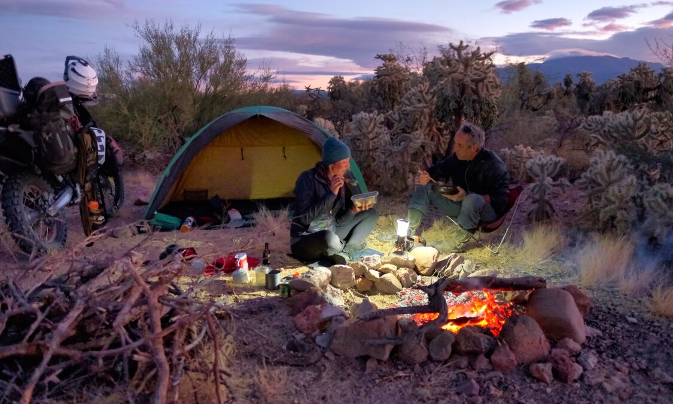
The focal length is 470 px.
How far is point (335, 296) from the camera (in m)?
3.62
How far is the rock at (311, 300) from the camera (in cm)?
331.1
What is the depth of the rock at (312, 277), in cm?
366.0
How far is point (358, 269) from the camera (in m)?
3.94
